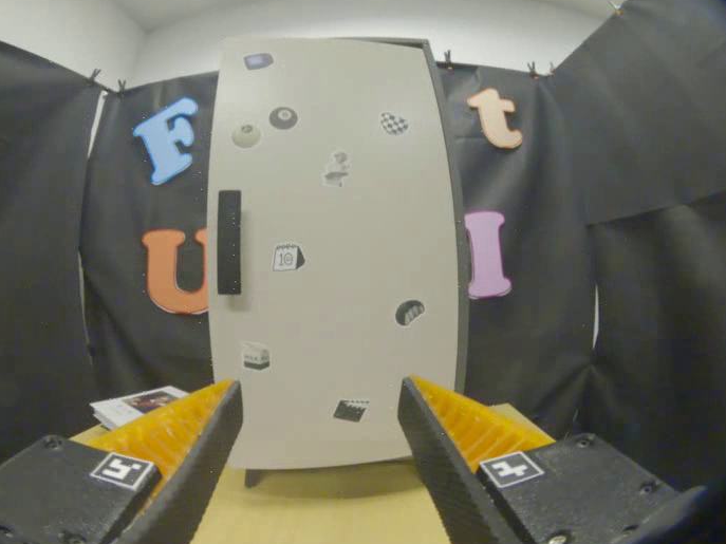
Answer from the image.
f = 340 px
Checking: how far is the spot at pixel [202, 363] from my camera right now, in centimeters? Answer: 80 cm
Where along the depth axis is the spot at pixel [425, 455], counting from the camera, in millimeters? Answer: 110 mm
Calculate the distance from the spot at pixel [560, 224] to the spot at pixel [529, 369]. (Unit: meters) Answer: 0.51 m
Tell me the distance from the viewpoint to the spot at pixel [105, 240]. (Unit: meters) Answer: 0.81 m
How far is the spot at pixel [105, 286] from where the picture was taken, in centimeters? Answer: 80 cm
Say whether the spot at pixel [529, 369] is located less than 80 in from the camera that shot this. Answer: yes
